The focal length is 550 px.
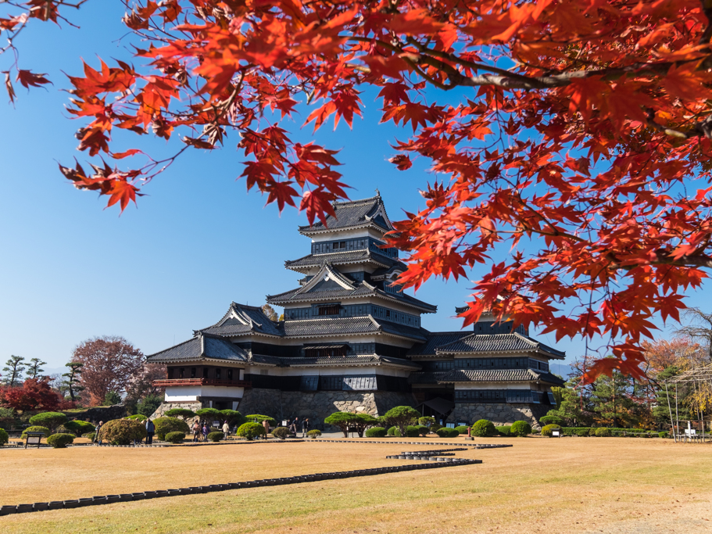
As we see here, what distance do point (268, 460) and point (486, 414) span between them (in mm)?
22544

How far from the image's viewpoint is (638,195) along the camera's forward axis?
3.51m

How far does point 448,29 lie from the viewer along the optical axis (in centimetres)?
217

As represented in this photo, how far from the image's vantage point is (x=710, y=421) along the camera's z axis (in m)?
30.3

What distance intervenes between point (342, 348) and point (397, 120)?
33.8 metres

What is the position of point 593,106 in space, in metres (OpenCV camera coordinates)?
(1.06, -0.71, 2.41)

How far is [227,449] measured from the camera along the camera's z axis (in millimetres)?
20967

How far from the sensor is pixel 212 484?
9.98 metres

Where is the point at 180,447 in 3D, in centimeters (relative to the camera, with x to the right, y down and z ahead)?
(-699, 719, 2181)

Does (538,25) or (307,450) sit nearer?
(538,25)

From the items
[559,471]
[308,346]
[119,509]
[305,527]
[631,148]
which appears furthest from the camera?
[308,346]

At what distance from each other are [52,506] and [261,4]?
766 centimetres

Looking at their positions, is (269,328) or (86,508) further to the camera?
(269,328)

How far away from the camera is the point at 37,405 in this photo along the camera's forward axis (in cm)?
3374

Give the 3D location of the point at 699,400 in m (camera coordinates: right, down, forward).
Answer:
(15.38, 5.98, 24.14)

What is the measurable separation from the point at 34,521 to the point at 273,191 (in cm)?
595

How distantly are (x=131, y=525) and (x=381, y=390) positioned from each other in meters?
29.5

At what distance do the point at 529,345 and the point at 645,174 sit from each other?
32432 mm

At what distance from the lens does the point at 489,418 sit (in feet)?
113

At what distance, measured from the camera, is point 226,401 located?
114 ft

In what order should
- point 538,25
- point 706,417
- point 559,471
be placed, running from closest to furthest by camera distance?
point 538,25 < point 559,471 < point 706,417

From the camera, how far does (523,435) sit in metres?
30.4

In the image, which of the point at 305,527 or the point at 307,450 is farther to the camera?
the point at 307,450
